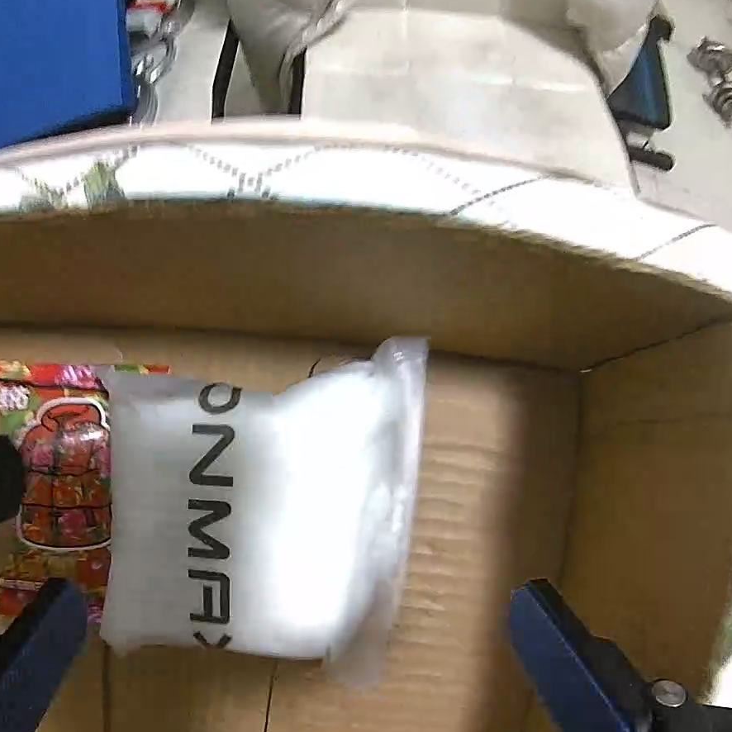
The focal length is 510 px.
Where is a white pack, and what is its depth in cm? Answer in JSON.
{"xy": [265, 512], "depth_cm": 14.2}
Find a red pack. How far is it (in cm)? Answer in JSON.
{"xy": [54, 472], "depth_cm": 17.5}
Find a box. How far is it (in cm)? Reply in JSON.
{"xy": [663, 472], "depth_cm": 13.1}
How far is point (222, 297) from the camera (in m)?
0.15
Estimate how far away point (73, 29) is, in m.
0.41
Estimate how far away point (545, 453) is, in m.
0.19
